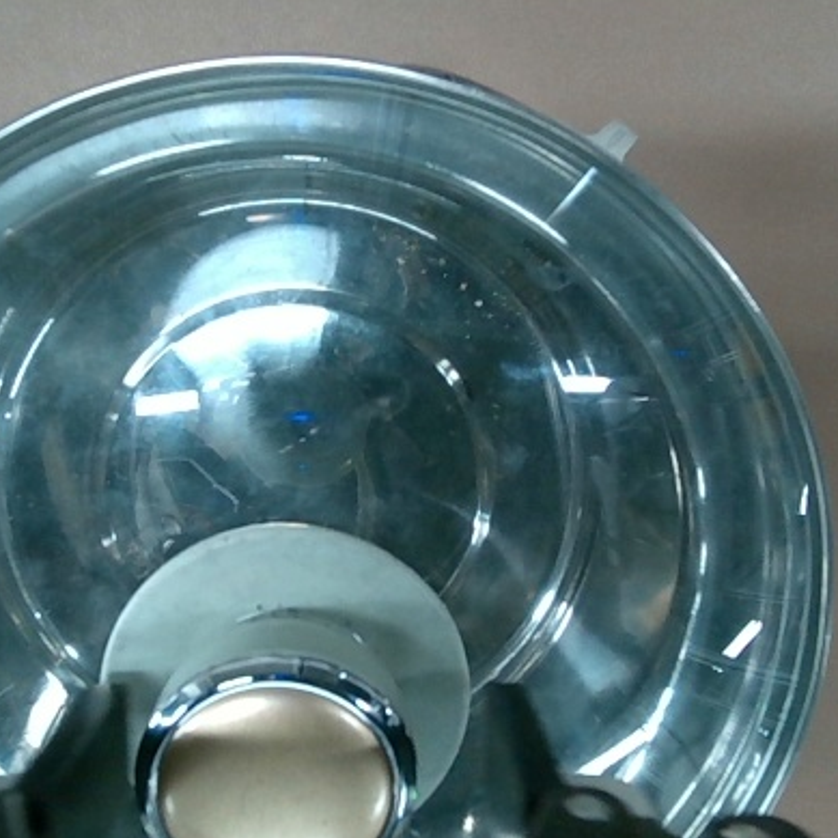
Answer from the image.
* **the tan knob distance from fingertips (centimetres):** 3.0
